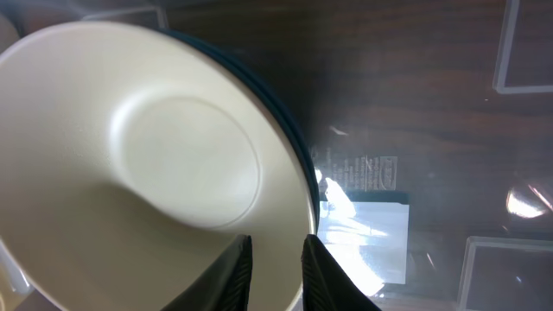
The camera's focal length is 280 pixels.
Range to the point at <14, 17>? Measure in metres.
Estimated at 0.208 m.
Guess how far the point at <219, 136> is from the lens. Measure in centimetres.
Maybe 18.2 cm.
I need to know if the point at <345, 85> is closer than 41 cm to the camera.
Yep.
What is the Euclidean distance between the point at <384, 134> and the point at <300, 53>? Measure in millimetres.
76 mm or so.
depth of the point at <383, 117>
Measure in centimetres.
Close to 18.0 cm.
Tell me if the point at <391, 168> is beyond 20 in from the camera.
Nope.
